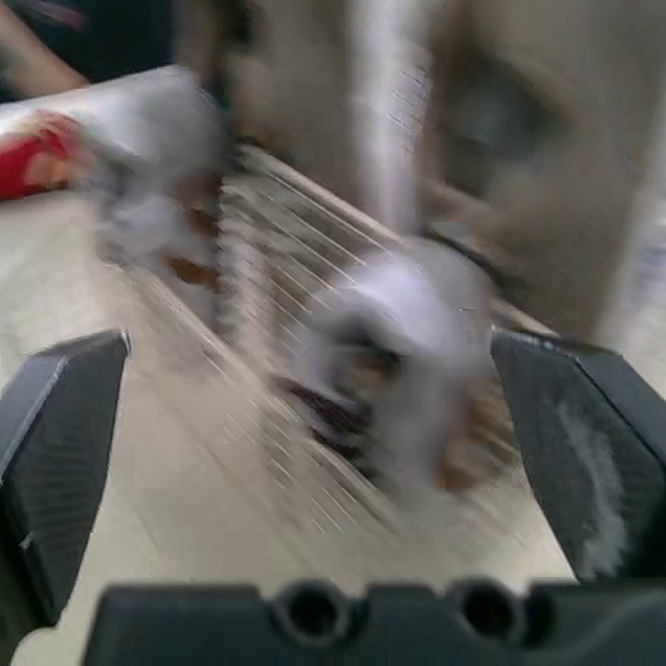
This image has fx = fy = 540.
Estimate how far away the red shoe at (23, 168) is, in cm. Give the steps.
Actual span ≈ 6.1 cm
Edges: (5, 135), (37, 192)
Span in pixels = √((37 − 5)² + (192 − 135)²) = 65 px
Depth = focal length × actual span / span in pixels = 540 × 6.1 / 65 = 50.7 cm
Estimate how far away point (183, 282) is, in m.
0.277
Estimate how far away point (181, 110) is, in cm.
23.9
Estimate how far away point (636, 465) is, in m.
0.063
